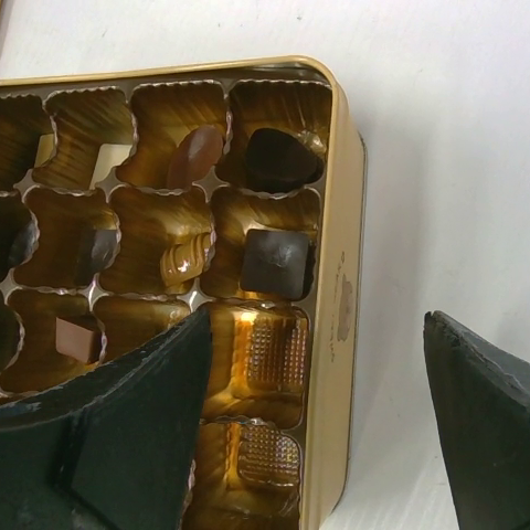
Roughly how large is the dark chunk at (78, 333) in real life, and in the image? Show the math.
Real size ≈ 1.8 cm
Endpoints: (78, 316), (78, 360)
Size in pixels = 360 - 316 = 44 px
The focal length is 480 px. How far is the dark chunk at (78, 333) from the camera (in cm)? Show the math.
Depth = focal length * real size / size in pixels = 480 * 1.8 / 44 = 19.6 cm
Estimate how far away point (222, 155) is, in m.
0.182
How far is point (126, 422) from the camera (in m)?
0.082
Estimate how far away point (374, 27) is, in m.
0.225
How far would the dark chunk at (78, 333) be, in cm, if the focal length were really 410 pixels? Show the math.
Depth = focal length * real size / size in pixels = 410 * 1.8 / 44 = 16.8 cm
